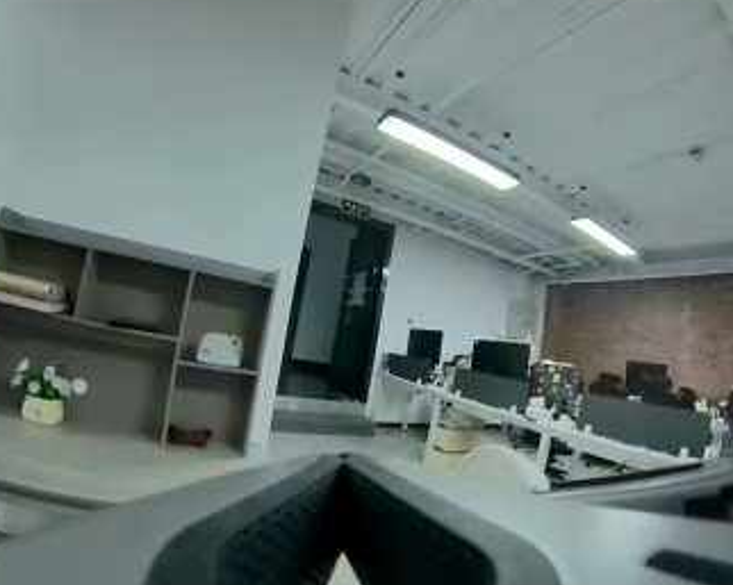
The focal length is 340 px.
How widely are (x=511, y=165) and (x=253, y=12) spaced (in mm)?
2381

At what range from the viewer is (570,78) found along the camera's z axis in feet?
5.747

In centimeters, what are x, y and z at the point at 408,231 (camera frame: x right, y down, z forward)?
(54.2, -78.6, 433.6)

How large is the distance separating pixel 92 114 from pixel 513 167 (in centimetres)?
295.2

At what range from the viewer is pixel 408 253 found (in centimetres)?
431.0

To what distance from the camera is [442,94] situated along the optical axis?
2145 mm

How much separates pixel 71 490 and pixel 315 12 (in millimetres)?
1807

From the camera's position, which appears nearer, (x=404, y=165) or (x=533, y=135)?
(x=533, y=135)

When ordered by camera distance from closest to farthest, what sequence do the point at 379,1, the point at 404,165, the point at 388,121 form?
the point at 379,1
the point at 388,121
the point at 404,165

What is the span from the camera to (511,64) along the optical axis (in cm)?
176.4

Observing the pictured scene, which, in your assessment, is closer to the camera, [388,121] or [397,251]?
[388,121]

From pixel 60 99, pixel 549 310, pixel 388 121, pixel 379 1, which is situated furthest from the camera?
pixel 549 310

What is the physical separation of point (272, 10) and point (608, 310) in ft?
16.929

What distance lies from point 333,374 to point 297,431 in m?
1.171

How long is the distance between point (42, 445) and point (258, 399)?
2.104ft

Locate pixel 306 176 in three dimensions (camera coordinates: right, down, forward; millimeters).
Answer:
(-213, -420, 1181)

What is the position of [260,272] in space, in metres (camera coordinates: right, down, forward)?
(-0.341, -0.067, 1.068)

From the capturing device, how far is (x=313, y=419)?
3.465m

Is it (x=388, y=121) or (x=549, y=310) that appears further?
(x=549, y=310)

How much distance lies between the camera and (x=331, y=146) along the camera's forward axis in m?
2.702

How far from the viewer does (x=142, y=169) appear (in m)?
0.908

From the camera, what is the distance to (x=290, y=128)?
115.6 centimetres

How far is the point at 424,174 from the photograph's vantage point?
3.178m
